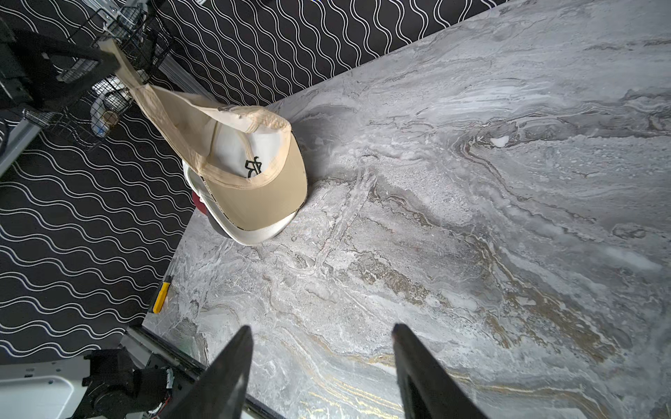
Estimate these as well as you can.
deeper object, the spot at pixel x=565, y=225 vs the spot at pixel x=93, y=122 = spot at pixel x=93, y=122
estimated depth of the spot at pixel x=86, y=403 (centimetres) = 35
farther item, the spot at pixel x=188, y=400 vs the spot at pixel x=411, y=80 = spot at pixel x=411, y=80
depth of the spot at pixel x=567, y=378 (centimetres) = 21
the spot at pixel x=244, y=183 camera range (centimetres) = 43
